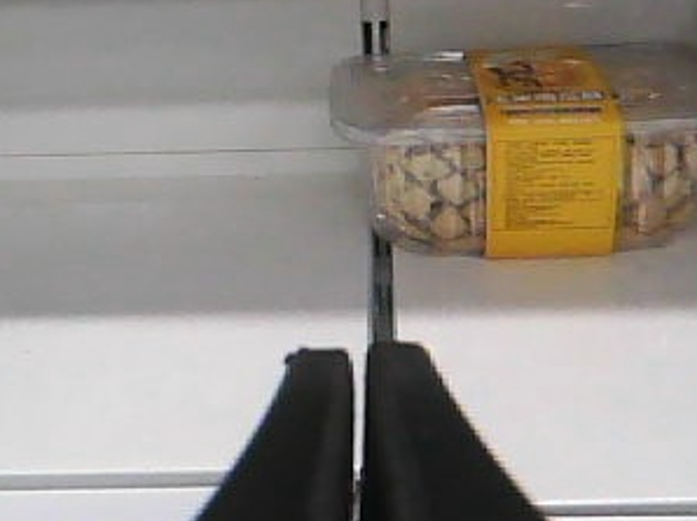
Operator: the point at (x=104, y=117) further from lens than the point at (x=239, y=314)
Yes or no?
Robot: Yes
Operator: Let me know the depth of the point at (x=59, y=122).
Robot: Approximately 79.6 cm
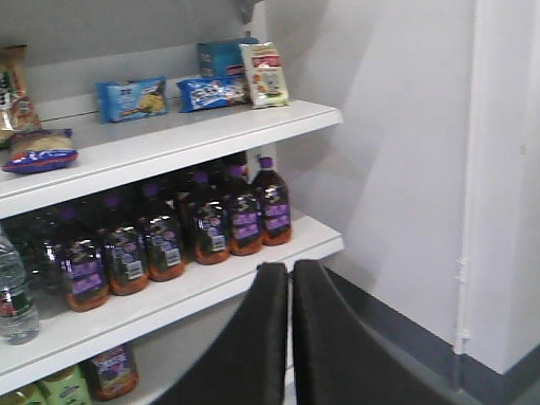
Operator: the point at (x=24, y=10) further from lens than the point at (x=303, y=281)
Yes or no?
Robot: Yes
Operator: Let me know the depth of the point at (x=373, y=278).
Robot: Approximately 153.4 cm
